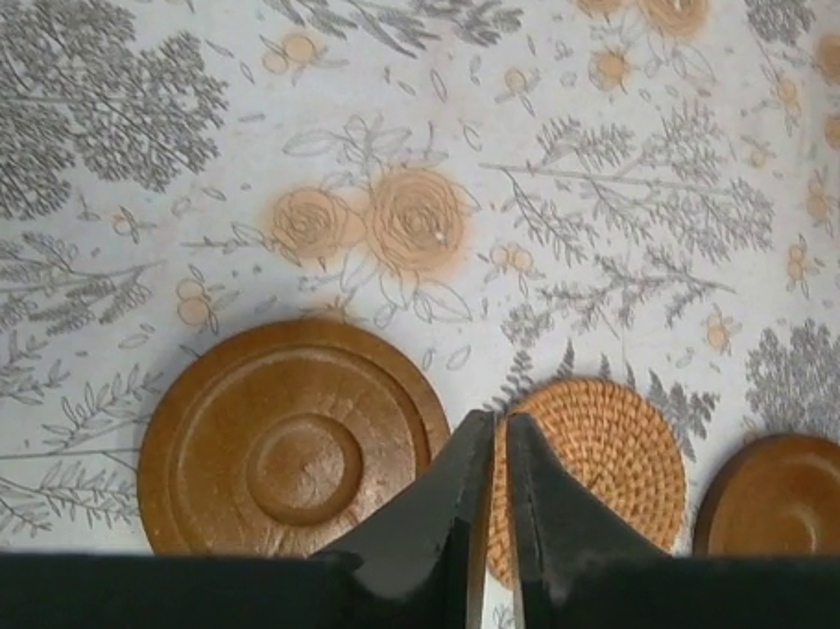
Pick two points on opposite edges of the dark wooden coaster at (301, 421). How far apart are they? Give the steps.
Real span ~ 10.4 cm
Edges: (147, 533), (400, 353)
Apparent span = sqrt((400 - 147)**2 + (533 - 353)**2) = 310 px
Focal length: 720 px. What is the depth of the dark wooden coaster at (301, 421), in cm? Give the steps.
Depth = focal length * real span / apparent span = 720 * 10.4 / 310 = 24.2 cm
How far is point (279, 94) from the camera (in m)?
0.267
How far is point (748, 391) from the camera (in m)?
0.346
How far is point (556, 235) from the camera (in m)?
0.309
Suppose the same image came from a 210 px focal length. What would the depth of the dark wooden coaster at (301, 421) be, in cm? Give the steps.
Depth = focal length * real span / apparent span = 210 * 10.4 / 310 = 7.0 cm
